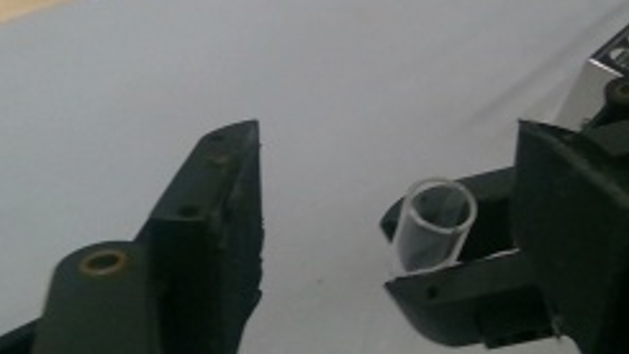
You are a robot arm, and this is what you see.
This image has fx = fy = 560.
The spot at pixel (491, 288) closer than 5 centimetres to the lens? No.
I want to know how far the spot at pixel (193, 29) is from the camera. Around 38.9 centimetres.
Distance of the spot at pixel (376, 175) relative to the spot at pixel (345, 173)? 1.7 centimetres
Distance from camera to the spot at pixel (345, 173): does it exceed 21 centimetres? Yes.
Is it the case that the spot at pixel (586, 29) lies farther from the camera than the spot at pixel (335, 242)? Yes.
In terms of distance to the camera, which is greater: the spot at pixel (535, 265) or the spot at pixel (376, 175)? The spot at pixel (376, 175) is more distant.
